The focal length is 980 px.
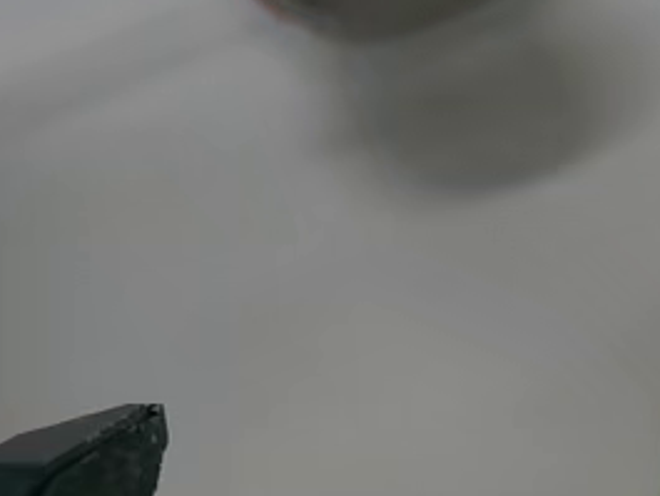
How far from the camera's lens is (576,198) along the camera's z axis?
0.24m

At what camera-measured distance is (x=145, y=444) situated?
0.317 ft

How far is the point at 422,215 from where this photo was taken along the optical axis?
255 millimetres

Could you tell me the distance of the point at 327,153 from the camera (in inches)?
11.14
